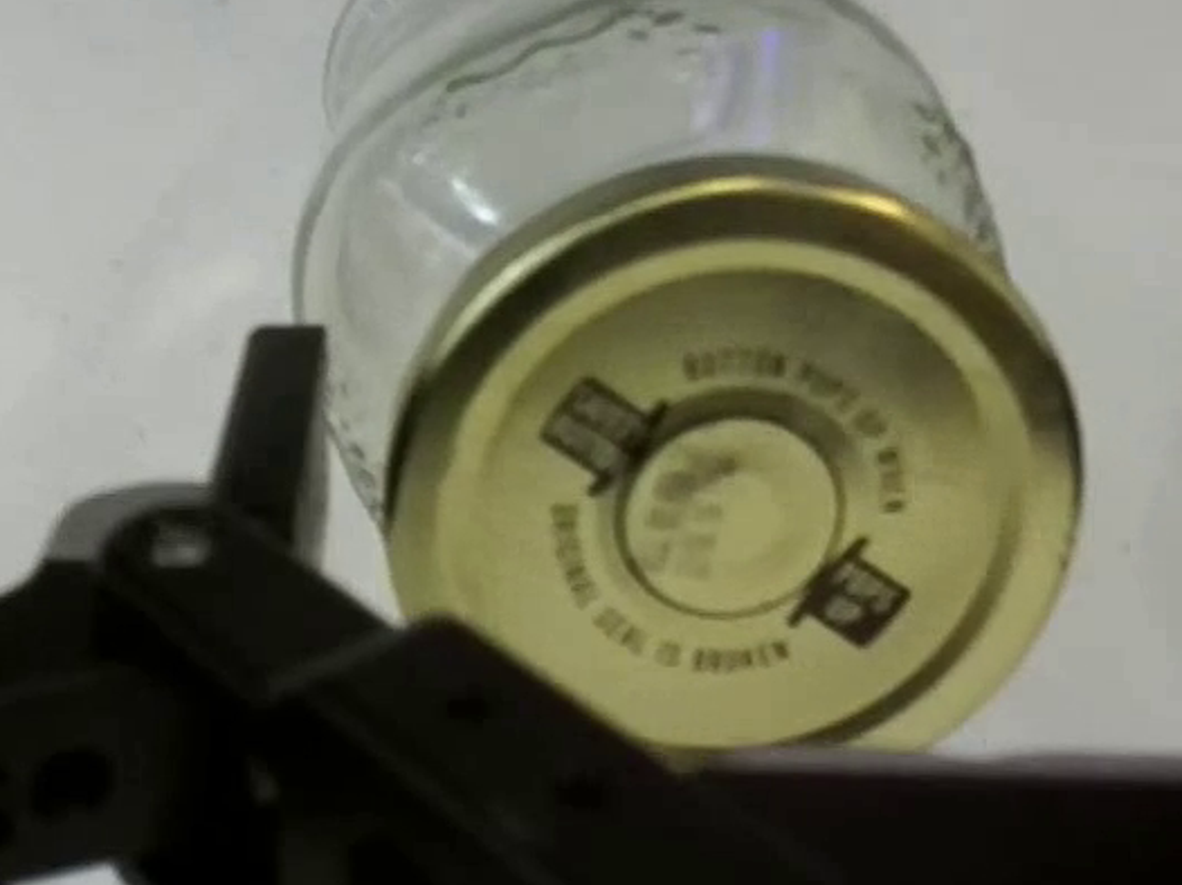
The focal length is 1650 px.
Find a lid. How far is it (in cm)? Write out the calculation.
Location: (738, 448)
Edge pixels: (459, 296), (1043, 618)
Size in the image = sqrt((1043 - 459)**2 + (618 - 296)**2) = 667 px
Physical size ~ 6.6 cm
Distance = focal length * physical size / size in the image = 1650 * 6.6 / 667 = 16.3 cm
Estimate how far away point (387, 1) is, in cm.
31.7
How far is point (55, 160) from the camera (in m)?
0.326
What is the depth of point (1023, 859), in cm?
8.9
